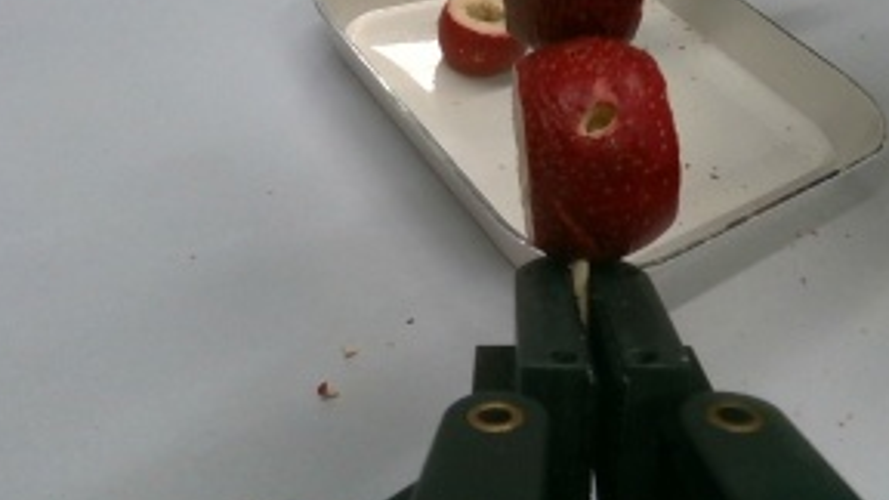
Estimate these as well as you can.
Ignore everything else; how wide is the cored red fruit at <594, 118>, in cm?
About 2.2 centimetres, judging by the image.
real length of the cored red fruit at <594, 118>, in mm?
My estimate is 30 millimetres.
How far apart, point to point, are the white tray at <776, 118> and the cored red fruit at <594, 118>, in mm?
I get 173 millimetres.
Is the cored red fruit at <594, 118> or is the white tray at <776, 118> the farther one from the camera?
It would be the white tray.
